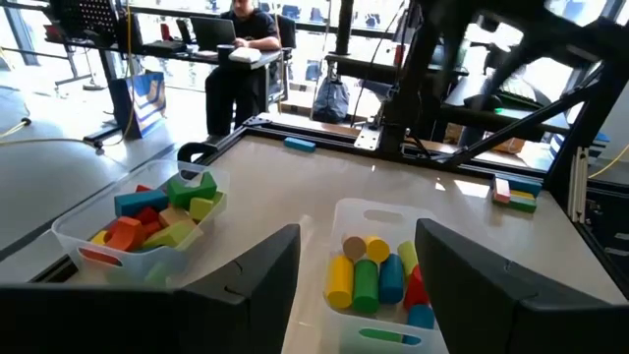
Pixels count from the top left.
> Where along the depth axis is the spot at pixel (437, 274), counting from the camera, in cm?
That's 8.8 cm.
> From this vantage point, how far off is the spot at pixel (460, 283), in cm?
It's about 7.7 cm away.
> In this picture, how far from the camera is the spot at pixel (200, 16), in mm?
It's about 2285 mm away.
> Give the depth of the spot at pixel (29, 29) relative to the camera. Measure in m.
Close to 3.439 m.
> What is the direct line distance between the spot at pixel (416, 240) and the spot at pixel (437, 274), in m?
Just about 0.020 m.
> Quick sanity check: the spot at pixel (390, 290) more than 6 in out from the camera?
yes
